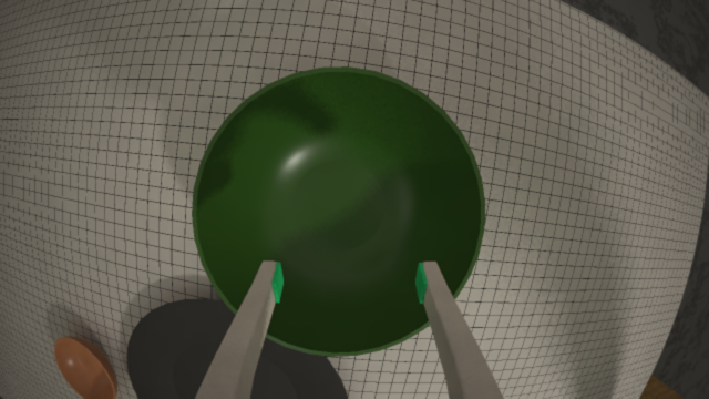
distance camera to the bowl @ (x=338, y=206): 24.3 cm.
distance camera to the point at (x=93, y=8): 21.0 cm.
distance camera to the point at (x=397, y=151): 22.7 cm.
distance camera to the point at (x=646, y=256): 27.3 cm.
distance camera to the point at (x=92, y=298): 24.5 cm.
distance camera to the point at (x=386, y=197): 24.3 cm.
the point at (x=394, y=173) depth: 23.7 cm.
